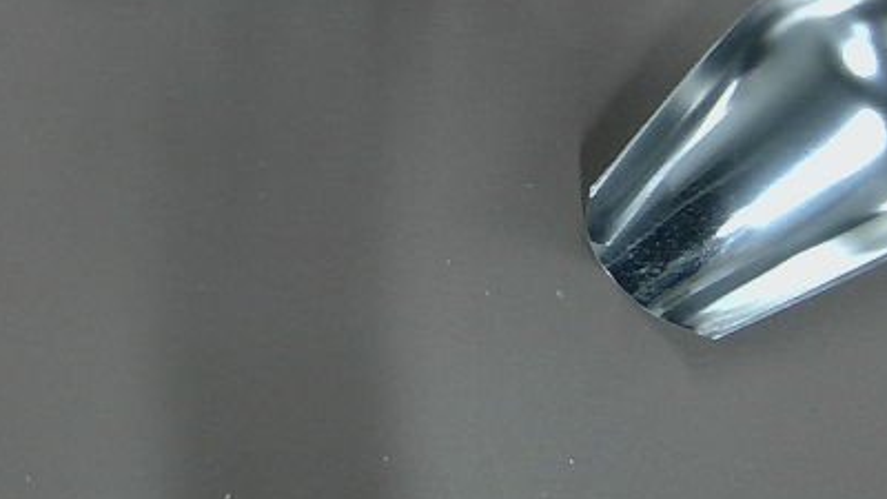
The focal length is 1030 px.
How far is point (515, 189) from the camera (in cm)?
39.6
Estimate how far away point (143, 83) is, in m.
0.418
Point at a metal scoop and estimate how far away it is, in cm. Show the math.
Pixel: (837, 129)
Edges: (758, 6), (884, 258)
Size in the image = √((884 − 758)² + (258 − 6)²) = 282 px
True size ≈ 9.7 cm
Depth = focal length × true size ÷ size in the image = 1030 × 9.7 ÷ 282 = 35.4 cm
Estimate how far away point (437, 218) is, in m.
0.399
